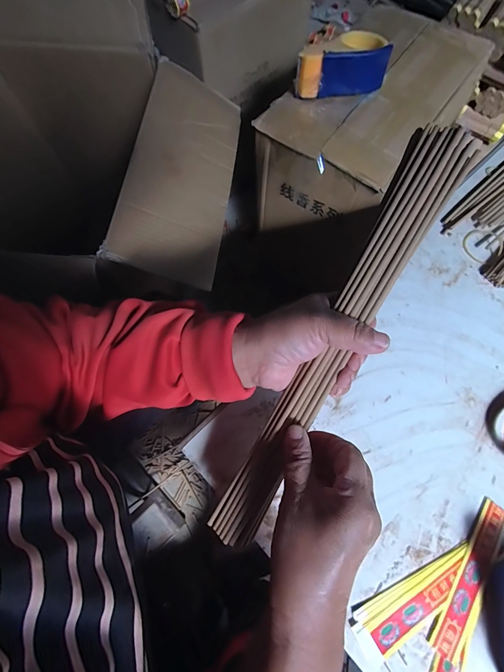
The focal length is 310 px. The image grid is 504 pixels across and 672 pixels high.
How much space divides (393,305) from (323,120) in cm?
35.5

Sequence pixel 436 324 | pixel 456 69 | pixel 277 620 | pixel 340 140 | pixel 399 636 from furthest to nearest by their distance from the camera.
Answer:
pixel 456 69 → pixel 340 140 → pixel 436 324 → pixel 399 636 → pixel 277 620

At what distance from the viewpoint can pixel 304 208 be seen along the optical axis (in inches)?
24.12

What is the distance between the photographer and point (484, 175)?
0.442 meters

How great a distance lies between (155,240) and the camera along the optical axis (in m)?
0.450

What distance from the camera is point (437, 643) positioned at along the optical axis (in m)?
0.272

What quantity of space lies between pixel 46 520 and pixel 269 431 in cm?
15.5

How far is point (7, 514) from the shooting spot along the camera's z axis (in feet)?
0.536

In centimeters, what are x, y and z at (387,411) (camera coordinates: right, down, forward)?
(14.9, 8.2, 33.8)

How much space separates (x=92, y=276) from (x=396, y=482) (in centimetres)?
44.4

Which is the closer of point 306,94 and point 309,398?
point 309,398

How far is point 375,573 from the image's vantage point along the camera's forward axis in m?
0.292

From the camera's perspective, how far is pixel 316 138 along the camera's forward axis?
0.510 m

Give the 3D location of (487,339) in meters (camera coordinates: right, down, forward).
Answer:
(0.277, 0.004, 0.363)

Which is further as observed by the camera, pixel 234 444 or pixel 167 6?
pixel 167 6

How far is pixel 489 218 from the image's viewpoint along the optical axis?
413mm

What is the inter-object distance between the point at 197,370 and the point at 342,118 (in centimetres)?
50.9

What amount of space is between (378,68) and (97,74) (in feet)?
1.656

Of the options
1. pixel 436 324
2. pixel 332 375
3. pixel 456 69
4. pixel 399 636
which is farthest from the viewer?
pixel 456 69

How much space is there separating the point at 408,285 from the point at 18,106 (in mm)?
779

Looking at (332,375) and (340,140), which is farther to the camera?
(340,140)

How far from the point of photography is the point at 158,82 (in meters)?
0.508

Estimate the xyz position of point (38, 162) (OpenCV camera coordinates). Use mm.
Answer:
(-460, -374, 666)
